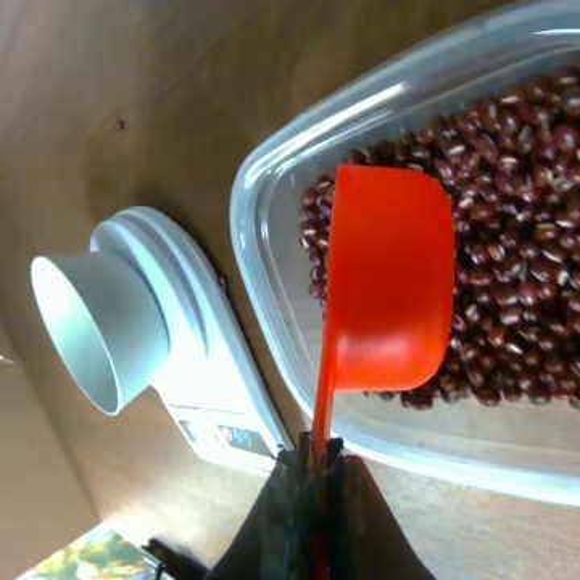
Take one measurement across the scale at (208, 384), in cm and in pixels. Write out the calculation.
Physical span ~ 22.1 cm
Edge pixels: (129, 209), (246, 471)
Span in pixels = sqrt((246 - 129)**2 + (471 - 209)**2) = 287 px
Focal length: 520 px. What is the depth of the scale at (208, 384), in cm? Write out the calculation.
Distance = focal length * physical span / span in pixels = 520 * 22.1 / 287 = 40.0 cm
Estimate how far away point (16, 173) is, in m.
0.597
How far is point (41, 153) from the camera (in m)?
0.520
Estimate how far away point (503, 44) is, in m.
0.103
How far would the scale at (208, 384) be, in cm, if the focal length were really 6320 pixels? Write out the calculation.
Distance = focal length * physical span / span in pixels = 6320 * 22.1 / 287 = 486.7 cm
